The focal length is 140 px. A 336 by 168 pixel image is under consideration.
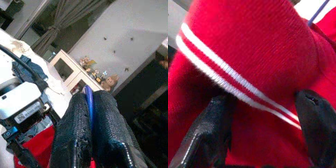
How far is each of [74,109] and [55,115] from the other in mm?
158

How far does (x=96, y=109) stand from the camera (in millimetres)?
72

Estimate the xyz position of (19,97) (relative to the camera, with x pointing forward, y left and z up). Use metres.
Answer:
(0.166, 0.077, -0.016)

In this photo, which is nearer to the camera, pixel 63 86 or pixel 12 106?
pixel 12 106

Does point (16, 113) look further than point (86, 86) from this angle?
Yes

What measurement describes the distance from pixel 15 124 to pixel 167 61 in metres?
1.399

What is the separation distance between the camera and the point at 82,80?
1.435 m

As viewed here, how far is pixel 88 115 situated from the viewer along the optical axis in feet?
0.222

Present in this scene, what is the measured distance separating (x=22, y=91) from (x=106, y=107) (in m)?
0.132

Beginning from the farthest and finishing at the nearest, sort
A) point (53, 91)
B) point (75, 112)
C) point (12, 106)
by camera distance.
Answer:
point (53, 91)
point (12, 106)
point (75, 112)

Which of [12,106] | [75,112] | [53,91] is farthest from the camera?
[53,91]

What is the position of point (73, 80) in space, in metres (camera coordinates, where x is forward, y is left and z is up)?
(1.457, 0.112, 0.038)

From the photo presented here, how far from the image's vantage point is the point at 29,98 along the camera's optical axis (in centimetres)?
16.8

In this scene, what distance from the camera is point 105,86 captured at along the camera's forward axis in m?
1.597

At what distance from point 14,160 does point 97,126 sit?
1.145 ft

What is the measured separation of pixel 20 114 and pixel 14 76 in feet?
0.264

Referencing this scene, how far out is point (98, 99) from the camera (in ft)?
0.258

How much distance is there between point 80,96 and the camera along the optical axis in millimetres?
79

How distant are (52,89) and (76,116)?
2.755 feet

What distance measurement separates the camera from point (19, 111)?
16.3 cm

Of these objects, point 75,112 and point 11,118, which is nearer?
point 75,112

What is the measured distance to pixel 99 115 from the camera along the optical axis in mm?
67

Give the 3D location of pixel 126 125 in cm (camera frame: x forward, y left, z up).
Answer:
(6.6, -1.9, -1.9)
